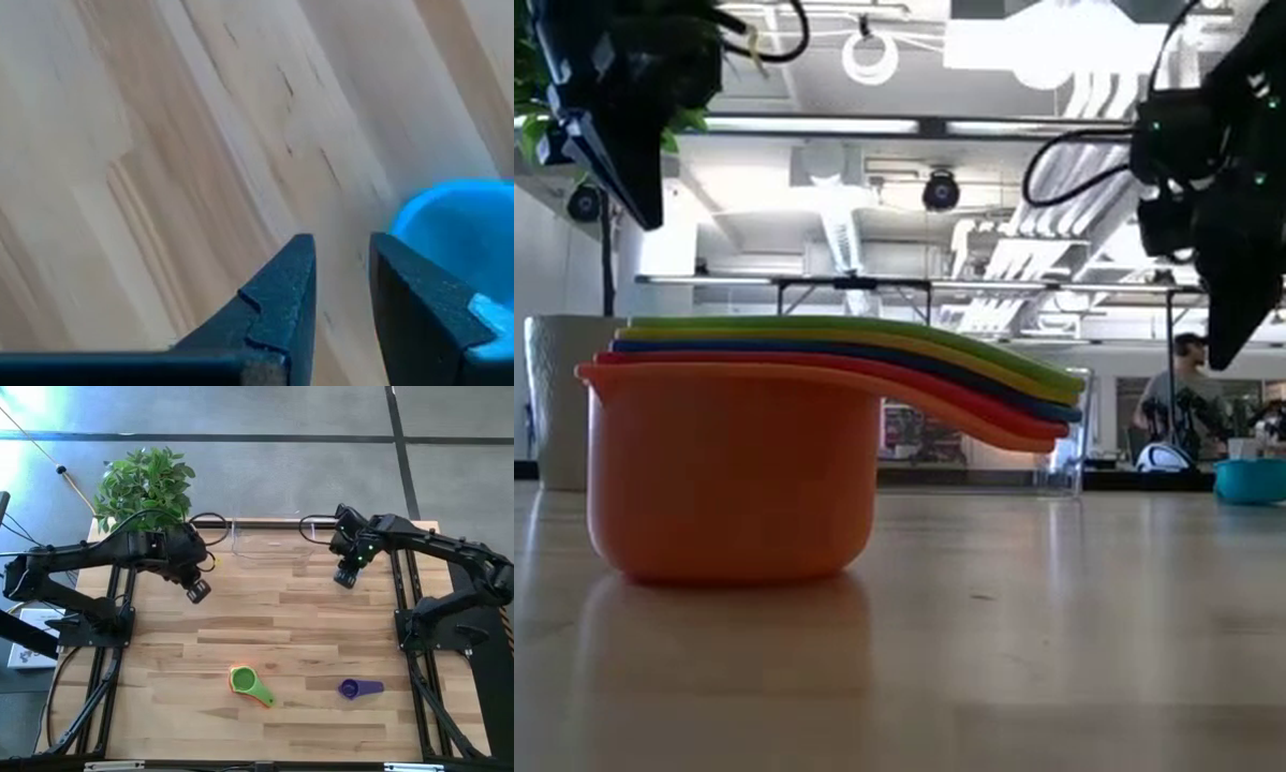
| the light blue cup @ (511, 235)-the point at (261, 138) closer to camera | The light blue cup @ (511, 235). |
| closest to lens, the point at (494, 87) or the point at (162, 312) | The point at (494, 87). |
| est. distance the point at (227, 248) to the point at (150, 144) | 6.0 cm. |
| the point at (511, 157) depth value | 19.6 cm. |
| point-to-point distance the point at (511, 157)–the light blue cup @ (511, 235) | 3.8 cm. |
| the point at (137, 163) distance from viewpoint | 22.5 cm. |
| the point at (150, 144) depth from viewpoint | 22.2 cm. |
| the point at (137, 163) to the point at (494, 87) dist | 16.4 cm. |
